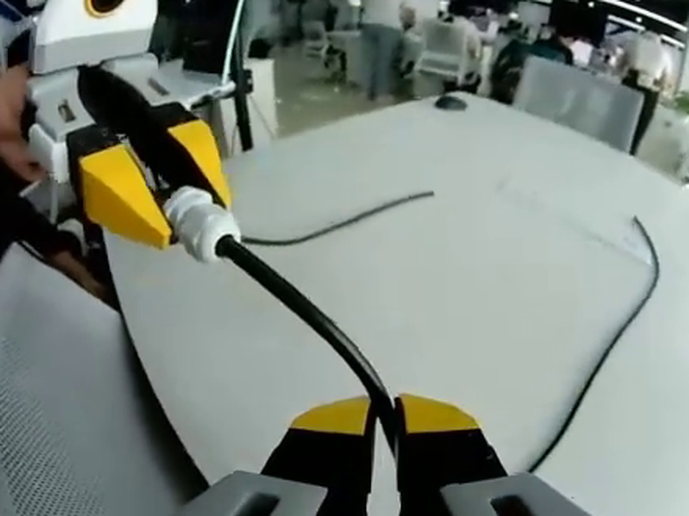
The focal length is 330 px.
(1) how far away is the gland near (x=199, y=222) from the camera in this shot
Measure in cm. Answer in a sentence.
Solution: The gland near (x=199, y=222) sits 10.2 cm from the camera.
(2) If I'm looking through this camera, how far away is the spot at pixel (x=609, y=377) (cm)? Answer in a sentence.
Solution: The camera is separated from the spot at pixel (x=609, y=377) by 24.4 cm.
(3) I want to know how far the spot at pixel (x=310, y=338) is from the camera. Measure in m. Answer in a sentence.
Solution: The spot at pixel (x=310, y=338) is at a depth of 0.316 m.
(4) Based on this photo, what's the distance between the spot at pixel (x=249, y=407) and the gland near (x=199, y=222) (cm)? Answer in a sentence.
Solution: A string stretched from the spot at pixel (x=249, y=407) to the gland near (x=199, y=222) would measure 21.6 cm.
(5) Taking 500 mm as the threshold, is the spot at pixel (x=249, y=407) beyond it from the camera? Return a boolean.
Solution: False
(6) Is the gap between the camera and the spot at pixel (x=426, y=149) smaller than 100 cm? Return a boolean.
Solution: True
